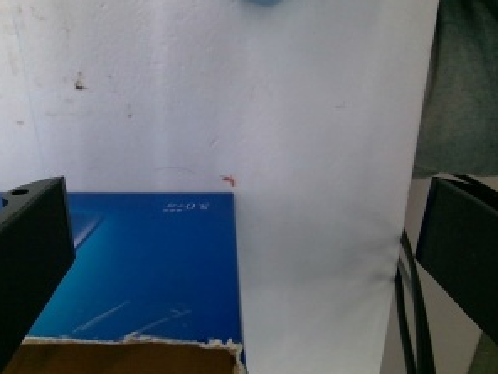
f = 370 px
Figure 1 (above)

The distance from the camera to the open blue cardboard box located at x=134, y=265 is 19.7 cm.
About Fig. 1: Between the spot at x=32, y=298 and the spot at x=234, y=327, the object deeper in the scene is the spot at x=234, y=327.
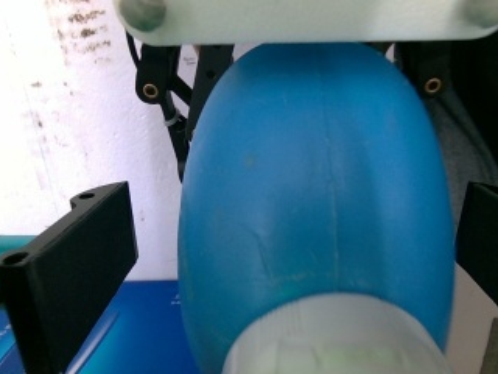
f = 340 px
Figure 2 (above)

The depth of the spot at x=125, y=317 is 28.1 cm.
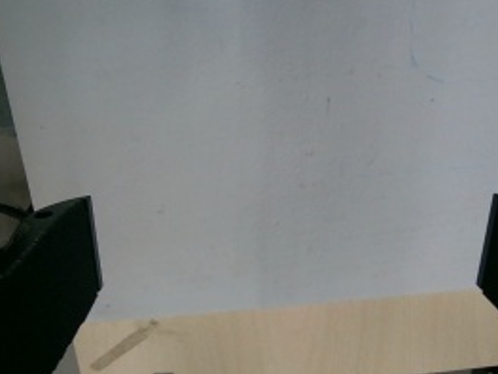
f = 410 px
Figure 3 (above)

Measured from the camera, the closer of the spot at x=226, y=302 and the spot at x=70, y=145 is the spot at x=70, y=145.
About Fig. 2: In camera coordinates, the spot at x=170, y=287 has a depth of 31.8 cm.
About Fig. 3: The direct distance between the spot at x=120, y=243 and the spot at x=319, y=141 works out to 18.4 cm.
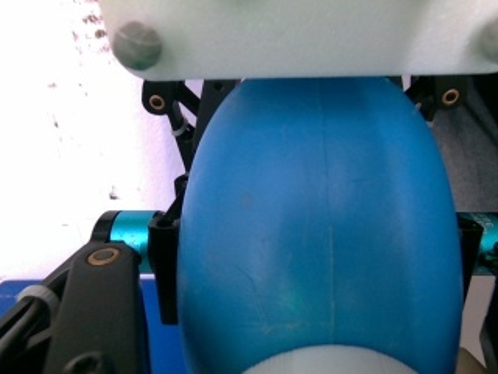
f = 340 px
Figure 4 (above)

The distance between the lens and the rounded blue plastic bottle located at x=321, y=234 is 6.2 cm.
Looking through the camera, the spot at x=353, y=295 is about 5.9 cm away.
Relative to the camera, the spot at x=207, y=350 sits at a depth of 6.5 cm.
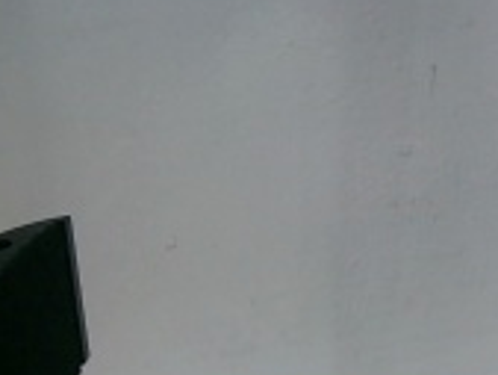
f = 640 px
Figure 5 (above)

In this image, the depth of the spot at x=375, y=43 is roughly 30.6 cm.
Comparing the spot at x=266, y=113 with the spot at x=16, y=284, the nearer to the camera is the spot at x=16, y=284.
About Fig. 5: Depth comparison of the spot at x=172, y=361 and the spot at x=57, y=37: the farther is the spot at x=172, y=361.
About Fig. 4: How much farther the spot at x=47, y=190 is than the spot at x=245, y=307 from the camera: 25.2 cm.
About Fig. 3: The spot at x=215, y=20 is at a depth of 29.4 cm.
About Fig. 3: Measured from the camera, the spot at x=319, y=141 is 33.0 cm away.
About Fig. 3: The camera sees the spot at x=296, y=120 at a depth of 32.3 cm.
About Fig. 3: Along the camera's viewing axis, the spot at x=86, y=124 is 31.0 cm out.
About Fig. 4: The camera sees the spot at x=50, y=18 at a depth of 26.6 cm.
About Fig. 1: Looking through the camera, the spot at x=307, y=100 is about 28.1 cm away.
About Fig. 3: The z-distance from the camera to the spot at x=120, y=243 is 34.3 cm.
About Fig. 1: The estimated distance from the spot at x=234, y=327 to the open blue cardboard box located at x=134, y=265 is 7.2 cm.
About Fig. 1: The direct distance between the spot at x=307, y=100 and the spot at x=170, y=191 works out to 12.9 cm.
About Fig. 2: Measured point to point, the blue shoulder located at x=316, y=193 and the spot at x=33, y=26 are 29.7 cm apart.
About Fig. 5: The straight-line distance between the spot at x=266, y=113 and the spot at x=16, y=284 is 24.3 cm.
